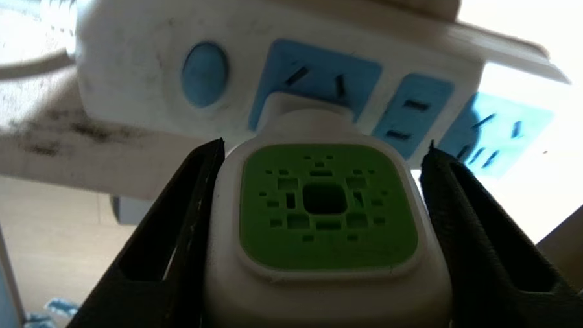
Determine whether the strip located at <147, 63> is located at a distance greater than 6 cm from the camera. yes
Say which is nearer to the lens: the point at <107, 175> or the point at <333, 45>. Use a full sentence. Of the point at <107, 175> and the point at <333, 45>, the shallower in depth is the point at <333, 45>.
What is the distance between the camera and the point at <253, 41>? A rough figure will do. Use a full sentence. The point at <253, 41> lies at roughly 13 cm from the camera.
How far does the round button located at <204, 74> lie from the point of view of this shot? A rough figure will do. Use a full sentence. The distance from the camera to the round button located at <204, 74> is 13 cm.
